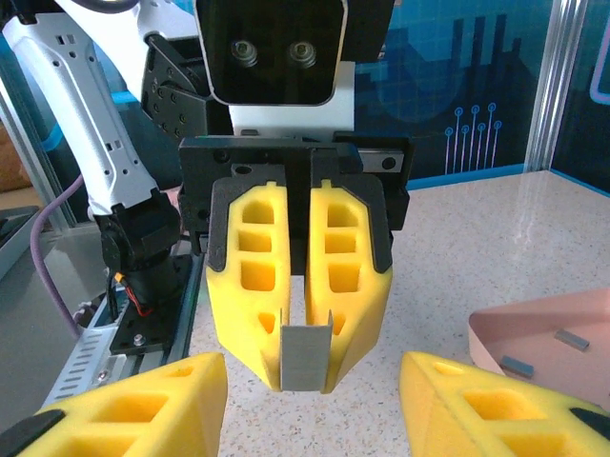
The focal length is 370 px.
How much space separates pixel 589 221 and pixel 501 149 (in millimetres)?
297

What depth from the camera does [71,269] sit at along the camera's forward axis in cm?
61.1

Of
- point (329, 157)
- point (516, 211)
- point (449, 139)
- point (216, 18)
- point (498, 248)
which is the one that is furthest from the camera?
point (449, 139)

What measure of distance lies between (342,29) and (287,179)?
0.198 feet

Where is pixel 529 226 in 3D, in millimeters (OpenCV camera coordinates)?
(354, -10, 588)

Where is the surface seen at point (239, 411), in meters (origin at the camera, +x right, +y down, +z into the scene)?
(-0.062, 0.167, 0.345)

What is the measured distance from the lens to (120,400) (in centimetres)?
7.1

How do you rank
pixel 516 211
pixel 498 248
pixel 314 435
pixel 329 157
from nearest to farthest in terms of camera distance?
1. pixel 329 157
2. pixel 314 435
3. pixel 498 248
4. pixel 516 211

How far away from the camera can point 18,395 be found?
389 millimetres

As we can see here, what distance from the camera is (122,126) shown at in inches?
15.88

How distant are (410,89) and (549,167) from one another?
37.2 centimetres

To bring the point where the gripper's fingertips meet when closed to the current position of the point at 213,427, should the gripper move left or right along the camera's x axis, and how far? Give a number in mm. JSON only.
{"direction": "left", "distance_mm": 22}

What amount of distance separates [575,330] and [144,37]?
0.476 metres

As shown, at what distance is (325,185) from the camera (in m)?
0.133

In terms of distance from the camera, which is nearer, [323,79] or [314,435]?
[323,79]

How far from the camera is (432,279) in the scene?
49.3cm

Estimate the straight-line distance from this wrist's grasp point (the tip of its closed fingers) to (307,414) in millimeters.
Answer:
276

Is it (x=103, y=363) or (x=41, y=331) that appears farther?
(x=41, y=331)

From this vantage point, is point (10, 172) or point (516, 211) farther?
point (10, 172)

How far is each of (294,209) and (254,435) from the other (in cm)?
25.0

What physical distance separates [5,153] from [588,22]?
3.954ft

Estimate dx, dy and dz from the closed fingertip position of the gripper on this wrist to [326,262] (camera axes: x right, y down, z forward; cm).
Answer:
(0.5, -2.5, 2.3)

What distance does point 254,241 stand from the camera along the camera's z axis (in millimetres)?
122

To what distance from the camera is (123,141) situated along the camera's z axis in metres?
0.402

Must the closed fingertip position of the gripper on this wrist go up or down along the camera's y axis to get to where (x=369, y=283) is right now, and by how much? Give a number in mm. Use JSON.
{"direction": "up", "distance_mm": 19}

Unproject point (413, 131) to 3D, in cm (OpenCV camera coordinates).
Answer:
(22.4, -21.1, 78.0)

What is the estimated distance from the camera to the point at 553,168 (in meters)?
0.820
